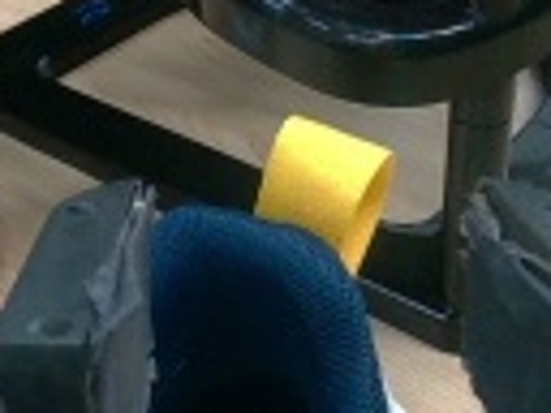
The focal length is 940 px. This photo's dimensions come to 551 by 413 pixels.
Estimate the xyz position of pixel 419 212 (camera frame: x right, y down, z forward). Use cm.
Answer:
(5.0, 0.2, 32.7)

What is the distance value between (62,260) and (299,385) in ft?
0.288

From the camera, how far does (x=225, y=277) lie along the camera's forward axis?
166 millimetres

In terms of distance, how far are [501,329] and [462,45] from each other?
130 mm

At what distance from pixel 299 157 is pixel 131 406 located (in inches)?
3.31

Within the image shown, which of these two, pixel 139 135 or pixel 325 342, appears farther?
pixel 139 135

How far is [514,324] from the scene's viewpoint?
0.300ft

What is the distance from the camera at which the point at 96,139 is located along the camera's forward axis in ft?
1.160

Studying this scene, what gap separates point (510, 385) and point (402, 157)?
26.3 centimetres

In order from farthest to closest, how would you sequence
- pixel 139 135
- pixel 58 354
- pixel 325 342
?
pixel 139 135 > pixel 325 342 > pixel 58 354

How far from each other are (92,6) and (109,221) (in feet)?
1.209

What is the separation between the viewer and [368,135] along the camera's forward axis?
36.4 cm

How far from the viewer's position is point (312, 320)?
0.158 m

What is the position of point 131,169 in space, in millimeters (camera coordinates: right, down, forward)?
(-53, -13, 338)

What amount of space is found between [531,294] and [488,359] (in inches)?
0.54

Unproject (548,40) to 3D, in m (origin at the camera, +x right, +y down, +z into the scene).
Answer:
(0.063, -0.038, 0.219)

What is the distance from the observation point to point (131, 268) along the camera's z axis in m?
0.091

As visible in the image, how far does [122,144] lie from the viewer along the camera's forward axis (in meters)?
0.350

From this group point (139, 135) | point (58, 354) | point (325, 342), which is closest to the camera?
point (58, 354)

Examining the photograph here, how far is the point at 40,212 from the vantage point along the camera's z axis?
1.114 ft

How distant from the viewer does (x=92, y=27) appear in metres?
0.429
